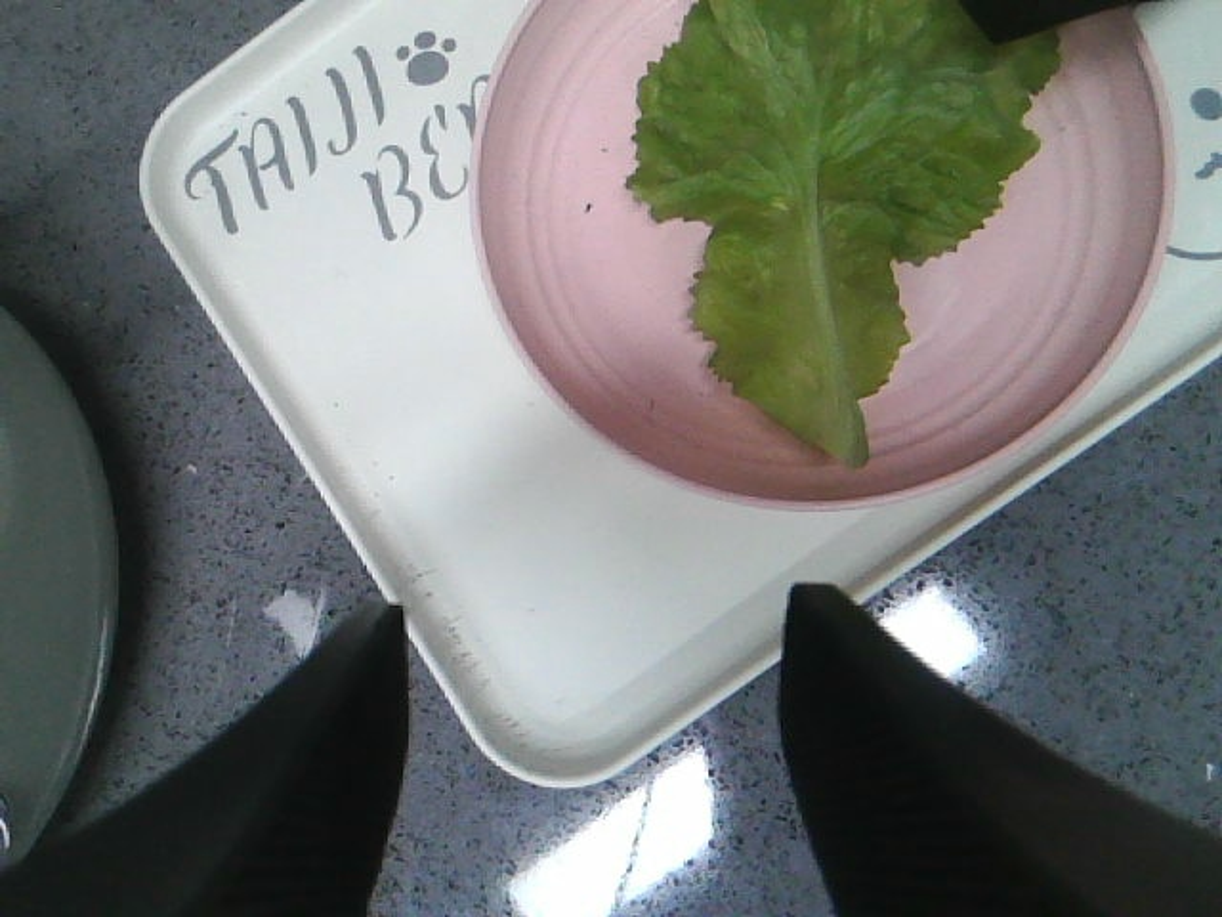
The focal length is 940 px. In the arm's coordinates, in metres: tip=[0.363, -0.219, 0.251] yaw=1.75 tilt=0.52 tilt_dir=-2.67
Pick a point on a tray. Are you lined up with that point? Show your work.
Tray: pixel (592, 600)
Where the gripper would land: (668, 582)
Error right in the image ≈ -0.024 m
Error up in the image ≈ -0.007 m
Image right, in the arm's axes = (cos(yaw), sin(yaw)) = (cos(1.75), sin(1.75)) = (-0.178, 0.984)
Image up, in the arm's axes = (-sin(yaw), cos(yaw)) = (-0.984, -0.178)
Move = error right × image right + error up × image up = -0.024 × (-0.178, 0.984) + (-0.007) × (-0.984, -0.178) = (0.011, -0.022) m
Goal = tip + move = (0.363, -0.219) + (0.011, -0.022) = (0.374, -0.241) m
Distance to move = √(0.011² + (-0.022)²) = 0.025 m
Lined up (within 0.02 m)? 0.025 ≥ 0.02, so no
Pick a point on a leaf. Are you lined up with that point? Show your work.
Leaf: pixel (842, 138)
Where the gripper would land: (668, 582)
Error right in the image ≈ 0.053 m
Error up in the image ≈ 0.133 m
Image right, in the arm's axes = (cos(yaw), sin(yaw)) = (cos(1.75), sin(1.75)) = (-0.178, 0.984)
Image up, in the arm's axes = (-sin(yaw), cos(yaw)) = (-0.984, -0.178)
Move = error right × image right + error up × image up = 0.053 × (-0.178, 0.984) + 0.133 × (-0.984, -0.178) = (-0.140, 0.028) m
Goal = tip + move = (0.363, -0.219) + (-0.140, 0.028) = (0.223, -0.191) m
Distance to move = √((-0.140)² + 0.028²) = 0.143 m
Lined up (within 0.02 m)? 0.143 ≥ 0.02, so no
